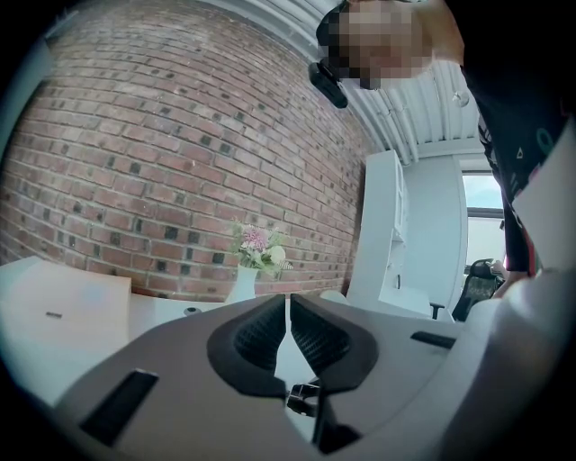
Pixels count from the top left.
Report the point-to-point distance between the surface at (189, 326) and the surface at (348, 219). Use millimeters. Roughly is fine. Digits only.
1153
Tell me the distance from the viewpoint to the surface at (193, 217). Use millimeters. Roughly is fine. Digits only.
430
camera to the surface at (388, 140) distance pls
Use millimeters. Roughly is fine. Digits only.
1436
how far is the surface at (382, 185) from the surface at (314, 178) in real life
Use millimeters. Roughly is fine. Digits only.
648
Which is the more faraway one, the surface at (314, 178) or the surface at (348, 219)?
surface at (348, 219)
